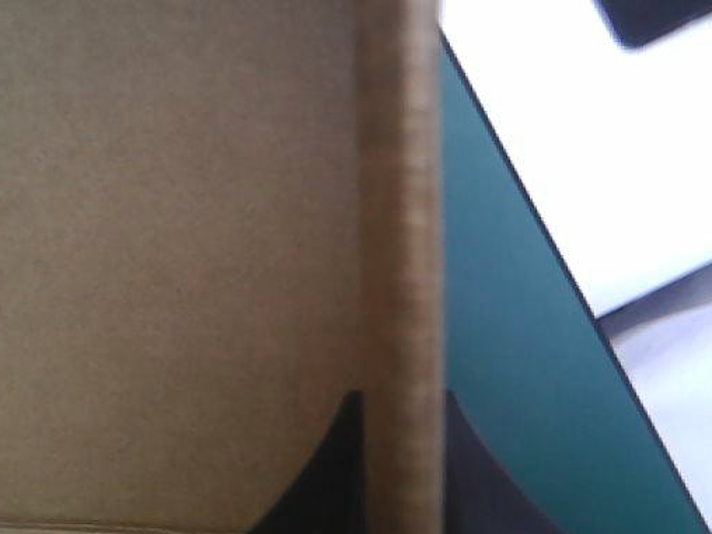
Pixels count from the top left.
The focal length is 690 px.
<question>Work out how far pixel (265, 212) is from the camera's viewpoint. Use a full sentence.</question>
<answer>The distance between the lens and pixel (265, 212) is 20.6 centimetres.</answer>
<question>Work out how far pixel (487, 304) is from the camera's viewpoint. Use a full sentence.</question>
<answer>The distance between the lens and pixel (487, 304) is 24.5 centimetres.</answer>
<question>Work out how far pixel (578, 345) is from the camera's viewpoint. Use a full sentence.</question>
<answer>The distance between the lens and pixel (578, 345) is 24.5 centimetres.</answer>
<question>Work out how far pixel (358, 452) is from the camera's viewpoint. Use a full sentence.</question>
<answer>The distance between the lens and pixel (358, 452) is 9.6 centimetres.</answer>
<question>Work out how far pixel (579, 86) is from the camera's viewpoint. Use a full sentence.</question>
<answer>The distance between the lens and pixel (579, 86) is 28.3 centimetres.</answer>
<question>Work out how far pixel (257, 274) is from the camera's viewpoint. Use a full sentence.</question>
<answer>The distance between the lens and pixel (257, 274) is 20.8 centimetres.</answer>
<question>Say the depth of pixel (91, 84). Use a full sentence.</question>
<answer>The distance from the camera to pixel (91, 84) comes out to 20.2 centimetres.</answer>
